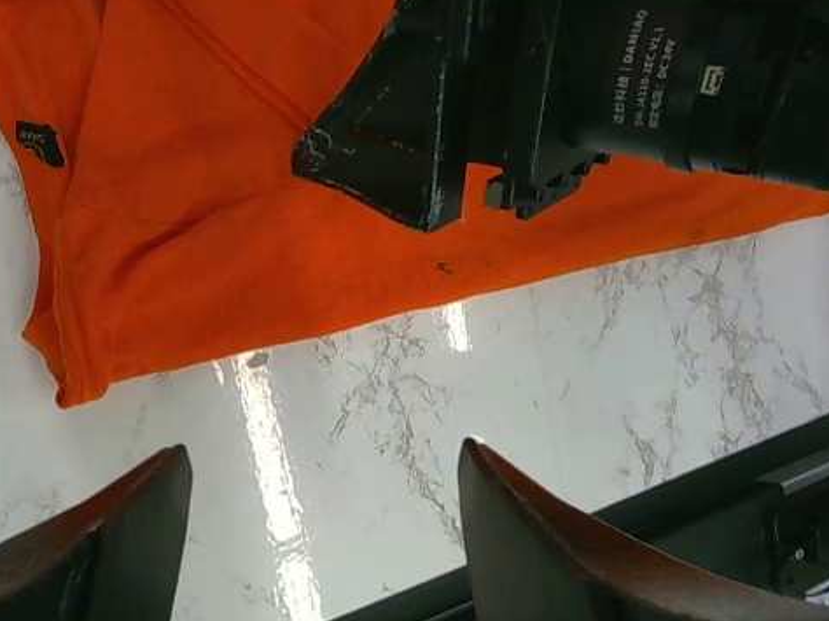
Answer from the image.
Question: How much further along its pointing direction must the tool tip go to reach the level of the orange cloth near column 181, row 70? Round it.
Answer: 22cm from the fingertips.

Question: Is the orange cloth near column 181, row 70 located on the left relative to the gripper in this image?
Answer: Yes.

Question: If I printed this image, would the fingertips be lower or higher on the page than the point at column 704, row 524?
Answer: In the image, the fingertips appear higher than the point at column 704, row 524.

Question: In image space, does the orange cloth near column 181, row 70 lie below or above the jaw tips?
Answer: The orange cloth near column 181, row 70 appears above the jaw tips in the image.

